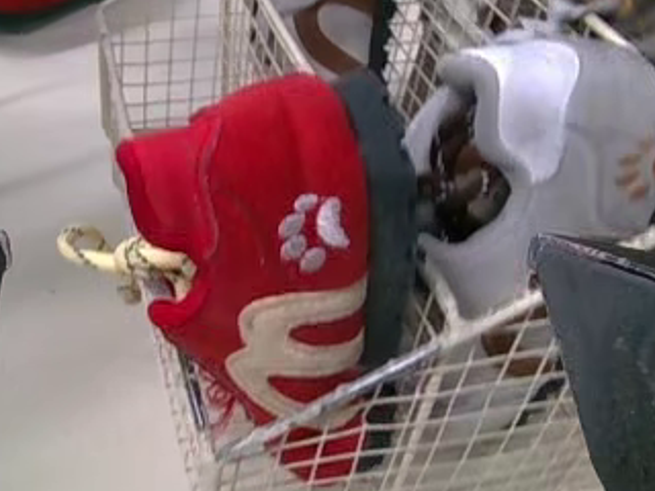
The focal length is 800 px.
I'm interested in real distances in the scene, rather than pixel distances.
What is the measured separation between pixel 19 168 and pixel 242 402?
10.67 inches

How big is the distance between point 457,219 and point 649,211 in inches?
1.92

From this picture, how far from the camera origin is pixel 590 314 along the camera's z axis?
0.09 metres

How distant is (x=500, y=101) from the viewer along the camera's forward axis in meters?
0.20

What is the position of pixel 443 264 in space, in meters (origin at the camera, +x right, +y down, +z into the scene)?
(0.031, 0.005, 0.224)

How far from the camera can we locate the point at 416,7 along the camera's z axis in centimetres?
35.1

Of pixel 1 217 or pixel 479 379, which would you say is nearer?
pixel 479 379

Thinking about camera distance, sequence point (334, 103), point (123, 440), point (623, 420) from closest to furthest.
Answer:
1. point (623, 420)
2. point (334, 103)
3. point (123, 440)

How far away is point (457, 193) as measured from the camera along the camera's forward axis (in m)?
0.23

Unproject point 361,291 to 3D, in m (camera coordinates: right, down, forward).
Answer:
(0.007, 0.011, 0.193)

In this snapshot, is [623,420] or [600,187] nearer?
[623,420]

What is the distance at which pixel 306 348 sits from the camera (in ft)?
0.65

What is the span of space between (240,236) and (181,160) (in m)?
0.02

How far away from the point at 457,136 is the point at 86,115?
0.30 m

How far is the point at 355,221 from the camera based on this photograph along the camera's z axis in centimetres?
18.1

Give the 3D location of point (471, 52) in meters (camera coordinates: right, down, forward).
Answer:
(0.037, -0.050, 0.213)

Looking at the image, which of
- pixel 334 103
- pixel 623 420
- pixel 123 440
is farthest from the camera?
pixel 123 440

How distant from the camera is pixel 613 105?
0.20 meters

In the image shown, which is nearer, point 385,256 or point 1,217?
point 385,256

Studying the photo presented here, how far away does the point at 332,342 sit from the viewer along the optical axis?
0.20 meters

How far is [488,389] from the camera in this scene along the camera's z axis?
9.51 inches

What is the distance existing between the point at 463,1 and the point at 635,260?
0.26 m

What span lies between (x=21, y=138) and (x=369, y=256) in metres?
0.33
